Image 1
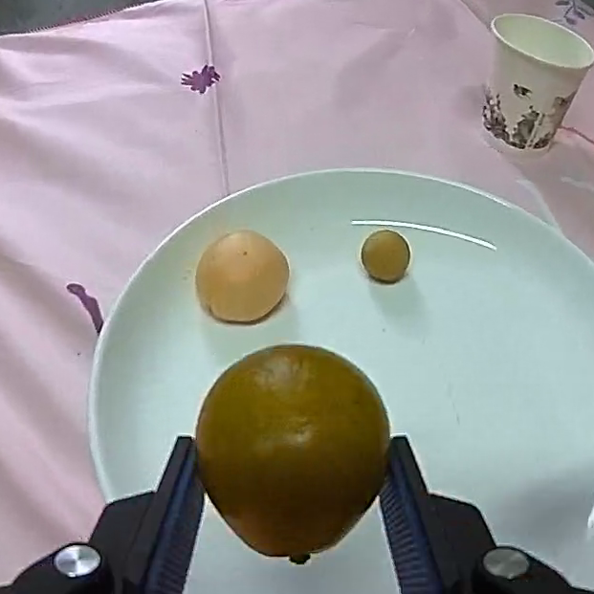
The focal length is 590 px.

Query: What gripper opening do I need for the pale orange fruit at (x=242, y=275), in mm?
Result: Around 46 millimeters
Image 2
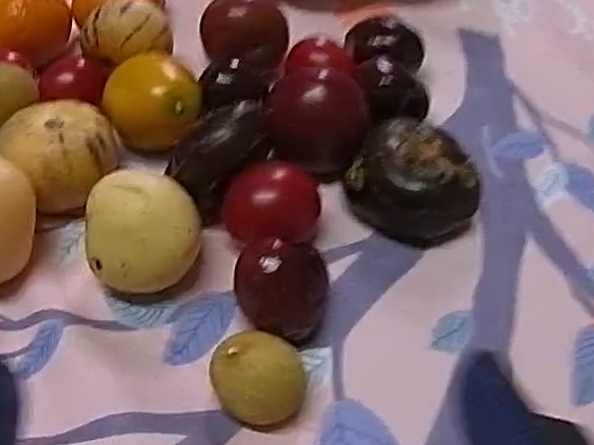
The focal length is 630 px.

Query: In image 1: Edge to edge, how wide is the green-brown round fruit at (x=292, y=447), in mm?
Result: Around 38 millimeters
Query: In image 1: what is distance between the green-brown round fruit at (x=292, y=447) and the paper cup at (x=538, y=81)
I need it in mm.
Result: Around 315 millimeters
